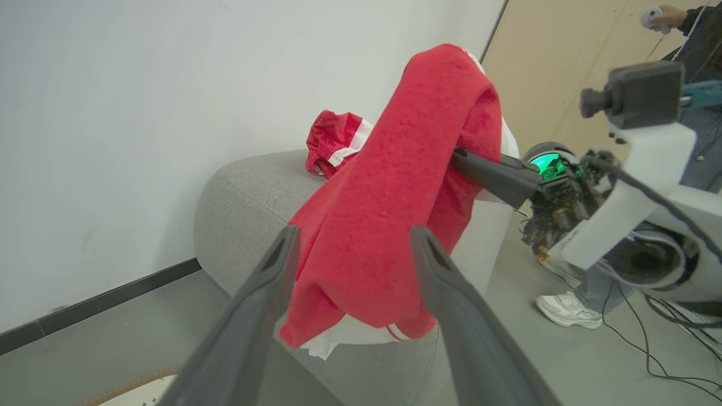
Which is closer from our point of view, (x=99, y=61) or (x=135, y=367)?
(x=99, y=61)

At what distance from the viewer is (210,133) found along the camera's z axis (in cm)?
56.0

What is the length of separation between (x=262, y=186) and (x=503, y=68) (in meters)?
1.50

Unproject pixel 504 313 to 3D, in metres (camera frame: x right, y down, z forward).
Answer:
(0.482, 0.398, 0.935)

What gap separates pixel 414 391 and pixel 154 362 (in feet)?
1.55

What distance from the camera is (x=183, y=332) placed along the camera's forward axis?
56.0 centimetres

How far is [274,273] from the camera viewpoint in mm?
84

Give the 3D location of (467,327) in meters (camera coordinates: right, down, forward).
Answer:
(0.026, 0.033, 0.069)

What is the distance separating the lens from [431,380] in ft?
1.25

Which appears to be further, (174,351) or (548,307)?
(548,307)

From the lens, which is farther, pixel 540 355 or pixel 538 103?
pixel 538 103

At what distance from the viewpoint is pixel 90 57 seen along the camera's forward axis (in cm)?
35.7

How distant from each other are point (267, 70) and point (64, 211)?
43.4cm

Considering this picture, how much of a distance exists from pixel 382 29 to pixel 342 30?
6.91 inches

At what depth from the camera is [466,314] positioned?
0.233 feet

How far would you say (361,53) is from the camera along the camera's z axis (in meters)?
0.79

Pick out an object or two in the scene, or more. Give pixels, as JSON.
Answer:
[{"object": "hanging garment", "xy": [390, 197]}]

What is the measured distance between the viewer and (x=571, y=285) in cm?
118.8
